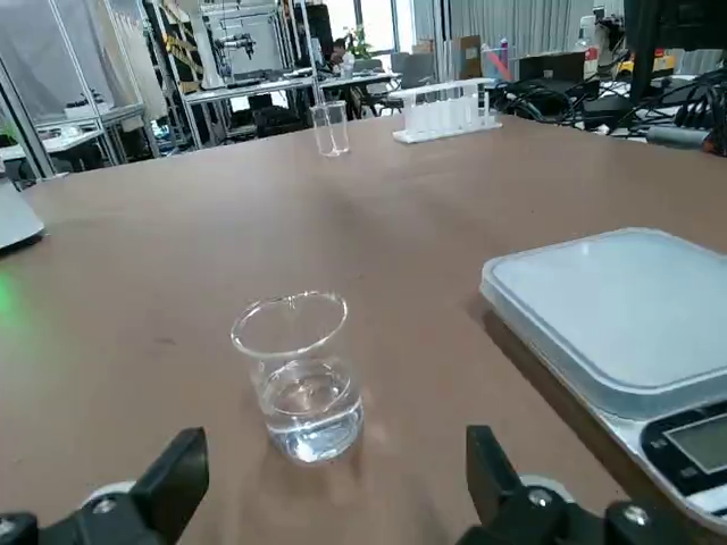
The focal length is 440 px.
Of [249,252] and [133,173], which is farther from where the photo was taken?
[133,173]

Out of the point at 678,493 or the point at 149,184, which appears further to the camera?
the point at 149,184

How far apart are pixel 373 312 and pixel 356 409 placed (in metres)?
0.118

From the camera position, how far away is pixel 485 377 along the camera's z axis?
26.3 centimetres

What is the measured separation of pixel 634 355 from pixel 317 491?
0.165 m

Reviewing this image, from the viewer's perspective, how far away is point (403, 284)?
1.247 ft

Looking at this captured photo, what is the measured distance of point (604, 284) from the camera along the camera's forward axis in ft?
0.877

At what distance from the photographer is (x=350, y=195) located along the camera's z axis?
0.636 metres

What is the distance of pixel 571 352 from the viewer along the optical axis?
0.726ft

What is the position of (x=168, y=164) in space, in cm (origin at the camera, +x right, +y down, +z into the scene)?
(-50.0, -28.1, 111.4)

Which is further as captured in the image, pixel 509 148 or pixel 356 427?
pixel 509 148

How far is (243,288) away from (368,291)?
0.401 ft

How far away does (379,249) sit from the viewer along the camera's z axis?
45.4 centimetres

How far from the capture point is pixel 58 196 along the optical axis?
36.68 inches

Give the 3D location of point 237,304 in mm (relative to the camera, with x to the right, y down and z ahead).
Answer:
(-112, 27, 387)

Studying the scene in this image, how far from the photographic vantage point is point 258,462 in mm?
229

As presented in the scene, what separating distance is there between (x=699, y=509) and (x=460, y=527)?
87 millimetres
